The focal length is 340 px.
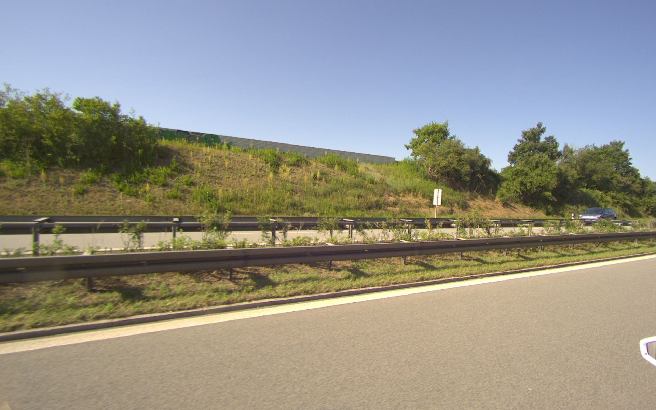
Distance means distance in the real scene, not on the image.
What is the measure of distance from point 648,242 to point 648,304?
41.6 ft

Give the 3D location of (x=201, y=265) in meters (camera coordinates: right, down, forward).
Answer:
(-2.03, 0.88, 5.26)

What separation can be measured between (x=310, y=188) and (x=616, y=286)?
2206cm

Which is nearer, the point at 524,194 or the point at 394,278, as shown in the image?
the point at 394,278

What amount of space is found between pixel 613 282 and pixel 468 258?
9.66 ft

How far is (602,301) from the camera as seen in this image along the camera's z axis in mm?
5650

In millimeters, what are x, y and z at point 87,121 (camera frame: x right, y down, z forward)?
(-15455, -5242, 21444)

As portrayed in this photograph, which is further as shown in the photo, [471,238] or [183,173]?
[183,173]

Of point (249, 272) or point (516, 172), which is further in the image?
point (516, 172)

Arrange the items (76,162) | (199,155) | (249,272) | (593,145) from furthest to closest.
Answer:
(593,145)
(199,155)
(76,162)
(249,272)

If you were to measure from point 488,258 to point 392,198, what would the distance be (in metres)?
21.6

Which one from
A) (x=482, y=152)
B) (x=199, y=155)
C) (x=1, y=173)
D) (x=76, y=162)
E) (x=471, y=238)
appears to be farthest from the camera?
(x=482, y=152)

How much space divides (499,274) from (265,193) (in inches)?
759

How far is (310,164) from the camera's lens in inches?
1158

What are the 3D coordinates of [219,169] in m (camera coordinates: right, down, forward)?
(-8.37, -2.74, 25.38)

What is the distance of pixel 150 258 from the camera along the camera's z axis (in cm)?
491

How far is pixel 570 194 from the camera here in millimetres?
52192

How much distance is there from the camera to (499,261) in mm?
8726

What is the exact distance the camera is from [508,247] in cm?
1043

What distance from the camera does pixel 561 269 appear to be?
870 centimetres

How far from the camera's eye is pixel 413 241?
745 centimetres

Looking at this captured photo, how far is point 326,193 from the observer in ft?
89.9

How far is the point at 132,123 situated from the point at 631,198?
86.9 meters
